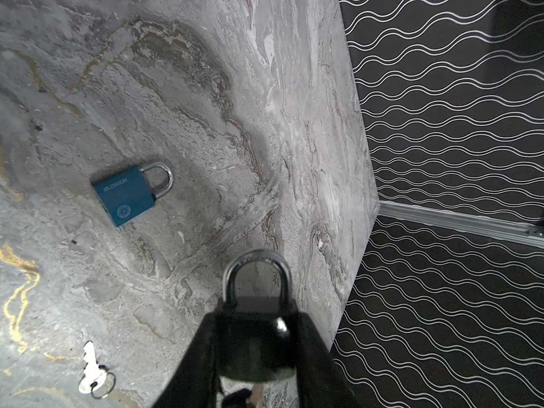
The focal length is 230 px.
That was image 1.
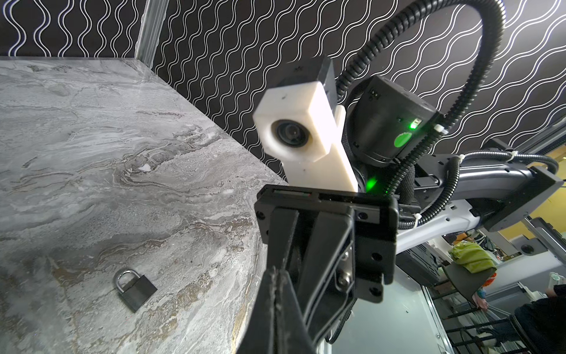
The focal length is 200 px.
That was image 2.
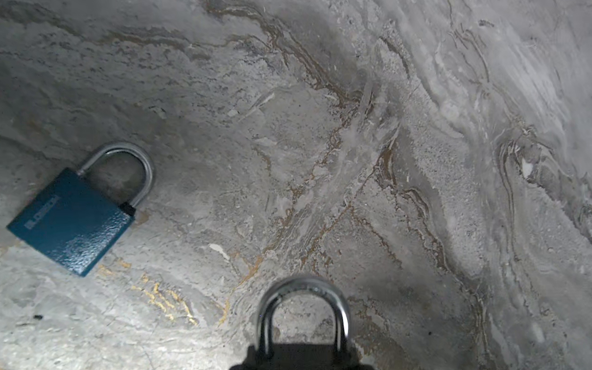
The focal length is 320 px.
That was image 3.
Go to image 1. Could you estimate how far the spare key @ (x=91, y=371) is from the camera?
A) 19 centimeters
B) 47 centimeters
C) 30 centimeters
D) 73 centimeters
A
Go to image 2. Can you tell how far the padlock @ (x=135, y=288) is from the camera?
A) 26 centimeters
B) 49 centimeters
A
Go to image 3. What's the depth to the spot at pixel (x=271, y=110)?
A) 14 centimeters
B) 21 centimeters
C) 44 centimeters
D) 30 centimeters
B
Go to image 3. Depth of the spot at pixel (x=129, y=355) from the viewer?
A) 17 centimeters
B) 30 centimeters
A
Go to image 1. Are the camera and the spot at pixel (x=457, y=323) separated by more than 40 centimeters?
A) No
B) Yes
B
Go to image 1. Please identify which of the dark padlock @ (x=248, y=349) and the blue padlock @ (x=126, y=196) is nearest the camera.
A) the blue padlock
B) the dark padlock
B
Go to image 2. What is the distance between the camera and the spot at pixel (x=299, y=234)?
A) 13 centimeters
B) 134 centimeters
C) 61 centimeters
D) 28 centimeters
A
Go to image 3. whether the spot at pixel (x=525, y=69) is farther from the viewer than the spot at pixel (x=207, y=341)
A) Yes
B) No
A
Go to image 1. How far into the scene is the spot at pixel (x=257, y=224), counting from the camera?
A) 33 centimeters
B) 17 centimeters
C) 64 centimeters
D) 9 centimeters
A
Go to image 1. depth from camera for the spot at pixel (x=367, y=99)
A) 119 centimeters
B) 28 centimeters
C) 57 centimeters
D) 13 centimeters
C
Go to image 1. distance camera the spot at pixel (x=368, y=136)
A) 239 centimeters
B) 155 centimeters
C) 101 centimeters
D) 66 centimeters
D
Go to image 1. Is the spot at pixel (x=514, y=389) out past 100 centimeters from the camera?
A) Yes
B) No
B
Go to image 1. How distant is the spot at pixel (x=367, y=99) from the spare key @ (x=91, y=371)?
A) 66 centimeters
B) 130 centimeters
A
